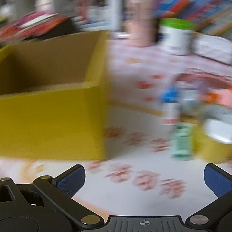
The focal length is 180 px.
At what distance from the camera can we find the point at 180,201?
19.9 cm

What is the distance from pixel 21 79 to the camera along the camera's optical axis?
1.313ft

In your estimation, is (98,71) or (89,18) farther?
(89,18)

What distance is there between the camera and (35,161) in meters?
0.256

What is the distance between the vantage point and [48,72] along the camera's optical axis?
15.49 inches

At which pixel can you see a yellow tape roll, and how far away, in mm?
[218,138], 228 mm

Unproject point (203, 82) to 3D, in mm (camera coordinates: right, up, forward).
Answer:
(150, 60, 292)

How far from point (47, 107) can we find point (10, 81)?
0.266 meters

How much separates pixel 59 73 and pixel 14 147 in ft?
0.692

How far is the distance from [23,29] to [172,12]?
61.7 cm

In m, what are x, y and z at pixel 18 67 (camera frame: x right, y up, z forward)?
(-0.231, 0.112, 0.381)

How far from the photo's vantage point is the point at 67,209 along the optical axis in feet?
0.222

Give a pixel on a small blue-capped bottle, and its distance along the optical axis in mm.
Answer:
(171,107), 283 mm

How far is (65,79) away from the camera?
40.7cm

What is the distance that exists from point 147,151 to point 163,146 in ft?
0.083

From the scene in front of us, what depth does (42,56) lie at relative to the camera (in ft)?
1.206

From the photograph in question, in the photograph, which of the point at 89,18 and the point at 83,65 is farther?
the point at 89,18

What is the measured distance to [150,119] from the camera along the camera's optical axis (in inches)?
12.24

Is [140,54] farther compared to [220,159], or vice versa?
[140,54]

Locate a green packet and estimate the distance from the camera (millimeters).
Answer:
(181, 143), 248 millimeters

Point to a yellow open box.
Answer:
(31, 109)
